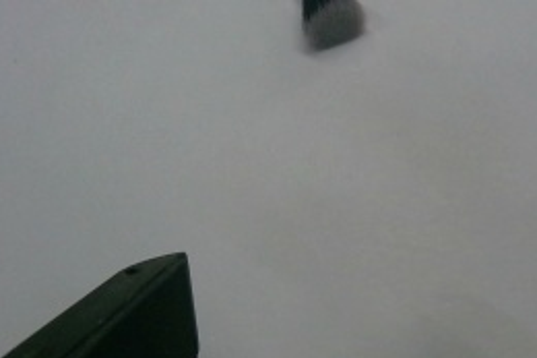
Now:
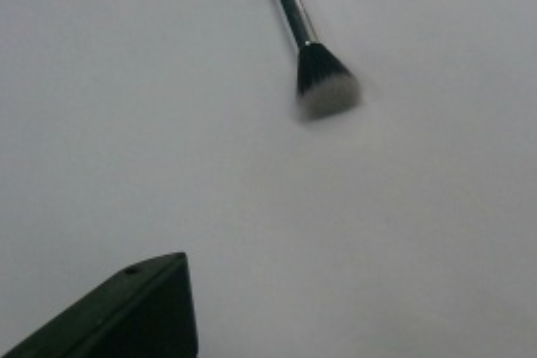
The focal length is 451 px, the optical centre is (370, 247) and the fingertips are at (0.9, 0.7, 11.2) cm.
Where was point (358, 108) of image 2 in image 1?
[363, 38]
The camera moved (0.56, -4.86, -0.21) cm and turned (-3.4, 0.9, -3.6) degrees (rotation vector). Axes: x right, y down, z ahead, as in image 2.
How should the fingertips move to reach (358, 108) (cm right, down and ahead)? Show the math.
In image 1: (363, 38)
Lens distortion: small
Corrected for the turn = (363, 38) rotated by (3.4, -0.9, 3.6) degrees = (370, 4)
Parallax in y = 4 - 108 = -104 px
Pixels from centre = 4 - 247 = -243 px
Depth = (focal length × move down - pixels from centre × move ahead) / parallax = (451 × (-4.86) - (-243) × (-0.21)) / (-104) = (-2191.86 - 51.03) / (-104) = -2242.89 / (-104) = 21.6 cm
Right of the camera = (x - centre x) × depth / focal length = (358 - 370) × 21.6 / 451 = -0.6 cm
Down from the camera = (y - centre y) × depth / focal length = (108 - 247) × 21.6 / 451 = -6.7 cm
Offset = (right, down, depth) - fingertips = (-0.6, -6.7, 21.6) - (0.9, 0.7, 11.2) = (-1.5, -7.4, 10.4) cm
Between the fingers? no
